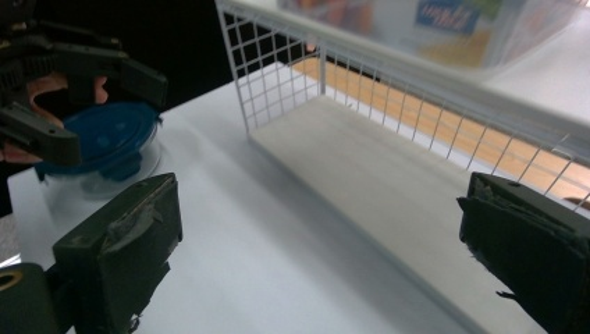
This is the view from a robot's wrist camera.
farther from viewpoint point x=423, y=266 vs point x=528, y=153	point x=528, y=153
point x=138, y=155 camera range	41 centimeters
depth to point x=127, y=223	7 centimeters
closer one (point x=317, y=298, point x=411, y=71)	point x=411, y=71
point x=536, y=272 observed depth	7 centimeters
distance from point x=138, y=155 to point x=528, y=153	52 centimeters
